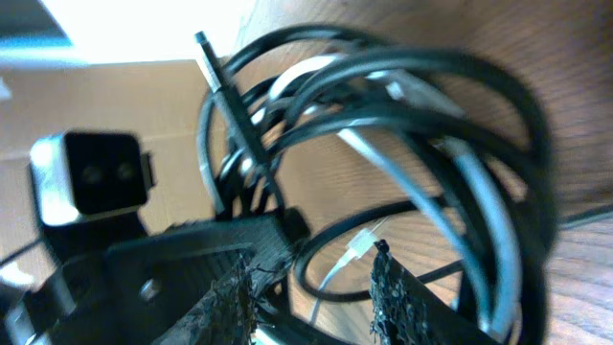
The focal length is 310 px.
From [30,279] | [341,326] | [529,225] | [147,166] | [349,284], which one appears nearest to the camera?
[529,225]

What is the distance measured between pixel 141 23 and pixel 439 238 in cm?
78.5

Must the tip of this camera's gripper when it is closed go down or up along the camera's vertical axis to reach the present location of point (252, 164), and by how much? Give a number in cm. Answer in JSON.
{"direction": "up", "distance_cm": 3.7}

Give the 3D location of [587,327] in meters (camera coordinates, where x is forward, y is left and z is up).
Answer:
(0.126, -0.116, -0.064)

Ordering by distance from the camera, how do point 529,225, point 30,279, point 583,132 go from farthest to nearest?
point 30,279
point 583,132
point 529,225

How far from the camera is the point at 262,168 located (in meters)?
0.099

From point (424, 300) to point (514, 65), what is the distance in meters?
0.121

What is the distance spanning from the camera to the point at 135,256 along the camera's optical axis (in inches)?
4.81

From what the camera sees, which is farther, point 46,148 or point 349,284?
point 349,284

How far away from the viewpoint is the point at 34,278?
722 mm

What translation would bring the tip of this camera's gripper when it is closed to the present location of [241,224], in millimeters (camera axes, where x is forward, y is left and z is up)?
(20, 23, 15)

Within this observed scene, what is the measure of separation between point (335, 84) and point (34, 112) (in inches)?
37.83

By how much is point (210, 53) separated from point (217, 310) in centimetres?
6.4

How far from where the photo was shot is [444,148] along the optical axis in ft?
0.238

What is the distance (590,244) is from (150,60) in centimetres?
97.9

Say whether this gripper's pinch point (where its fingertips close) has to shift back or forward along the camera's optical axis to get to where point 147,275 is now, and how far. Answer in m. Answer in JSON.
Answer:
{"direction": "forward", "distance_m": 0.027}

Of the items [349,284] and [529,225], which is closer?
[529,225]

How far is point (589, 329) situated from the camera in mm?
126

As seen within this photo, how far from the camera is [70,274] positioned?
0.117 m

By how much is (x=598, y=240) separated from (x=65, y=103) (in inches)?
39.23

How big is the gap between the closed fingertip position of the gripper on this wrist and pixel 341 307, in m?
0.306

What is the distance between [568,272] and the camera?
0.129 metres

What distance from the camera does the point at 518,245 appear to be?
2.73 inches

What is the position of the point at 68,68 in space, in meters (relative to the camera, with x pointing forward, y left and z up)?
(0.791, 0.604, 0.263)

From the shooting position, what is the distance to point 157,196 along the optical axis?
2.718ft

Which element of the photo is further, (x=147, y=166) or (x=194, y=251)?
(x=147, y=166)

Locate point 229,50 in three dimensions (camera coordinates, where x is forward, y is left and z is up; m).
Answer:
(0.789, 0.189, 0.307)
